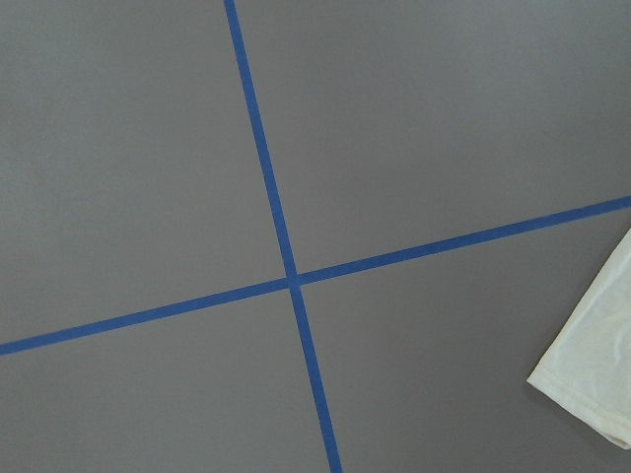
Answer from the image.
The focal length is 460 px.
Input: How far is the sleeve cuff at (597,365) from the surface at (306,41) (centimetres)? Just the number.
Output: 38.0
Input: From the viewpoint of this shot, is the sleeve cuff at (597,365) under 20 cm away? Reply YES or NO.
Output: NO
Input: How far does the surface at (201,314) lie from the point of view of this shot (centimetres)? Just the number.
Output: 40.1
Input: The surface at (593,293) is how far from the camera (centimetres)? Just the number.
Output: 38.8
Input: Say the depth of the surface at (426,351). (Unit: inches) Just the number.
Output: 15.4
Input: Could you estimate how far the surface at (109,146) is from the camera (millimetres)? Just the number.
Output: 421
